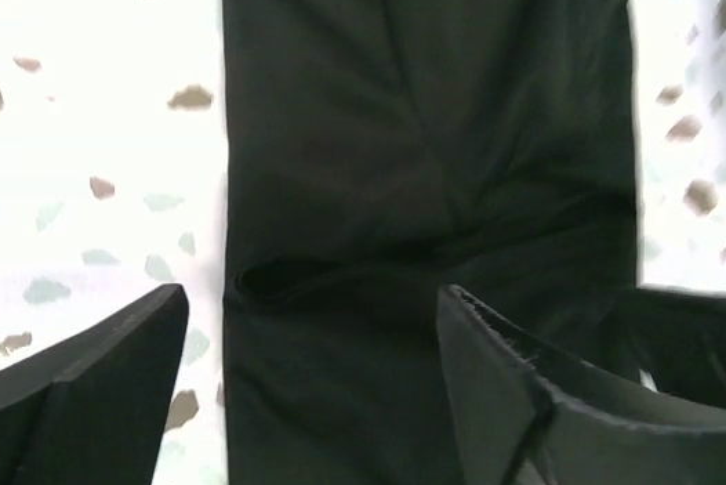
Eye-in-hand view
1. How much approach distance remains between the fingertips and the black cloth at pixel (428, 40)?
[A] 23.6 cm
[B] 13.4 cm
B
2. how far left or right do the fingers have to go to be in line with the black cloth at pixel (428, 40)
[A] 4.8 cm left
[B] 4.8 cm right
B
